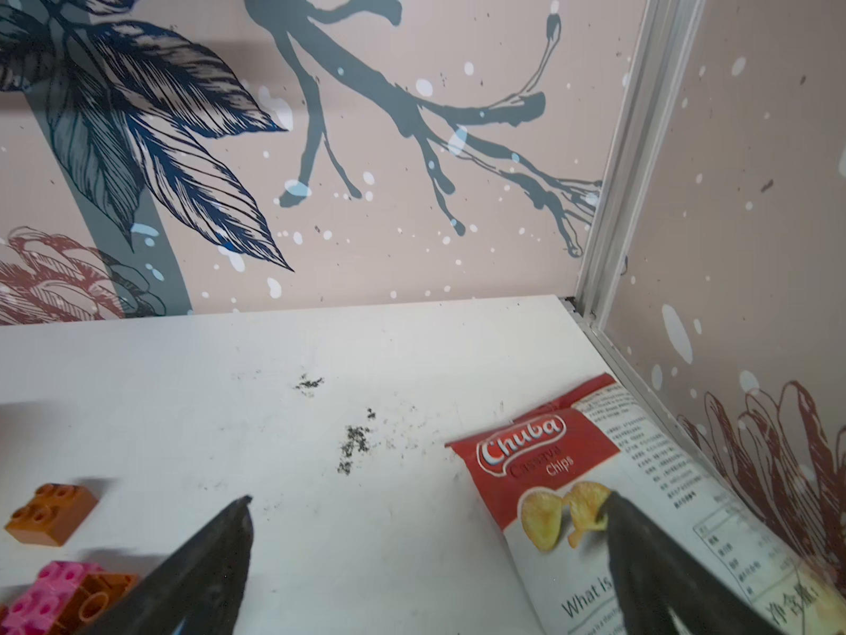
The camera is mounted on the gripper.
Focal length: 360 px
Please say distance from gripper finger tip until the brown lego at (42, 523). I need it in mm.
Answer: 314
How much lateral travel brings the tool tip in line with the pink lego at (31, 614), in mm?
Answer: 230 left
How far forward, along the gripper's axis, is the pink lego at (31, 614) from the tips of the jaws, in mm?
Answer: 47
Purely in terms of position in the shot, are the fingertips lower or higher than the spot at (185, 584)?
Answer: higher
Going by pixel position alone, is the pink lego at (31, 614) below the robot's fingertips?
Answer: yes
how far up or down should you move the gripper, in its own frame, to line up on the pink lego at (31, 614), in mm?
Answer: 148 down
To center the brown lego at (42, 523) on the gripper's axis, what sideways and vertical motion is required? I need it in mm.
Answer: 266 left, 140 down
